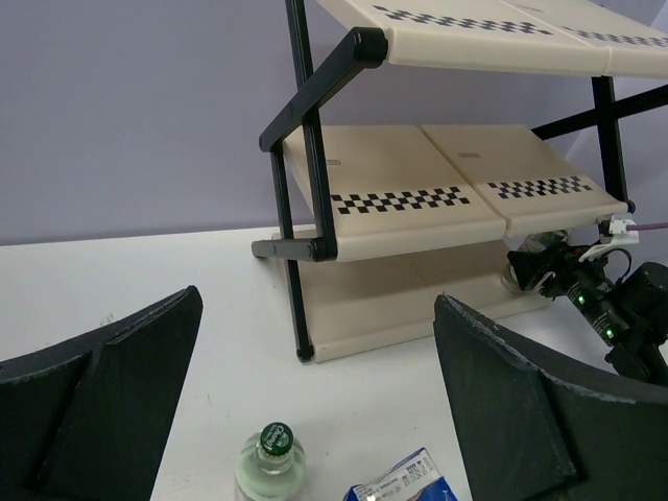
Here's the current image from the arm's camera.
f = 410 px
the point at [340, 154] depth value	55.7 centimeters.
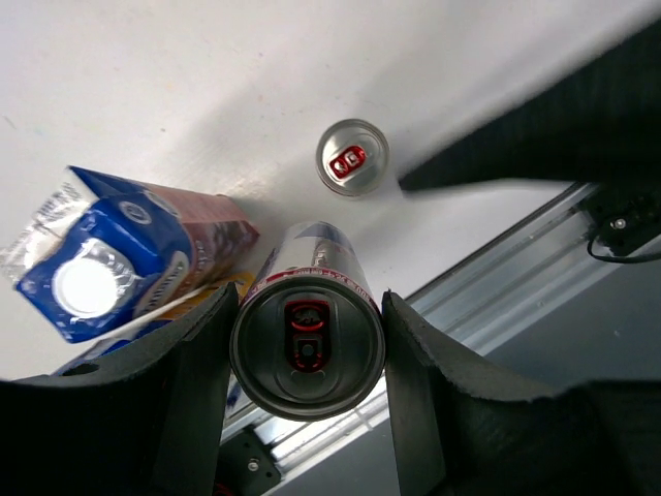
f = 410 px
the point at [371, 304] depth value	12.9 centimeters.
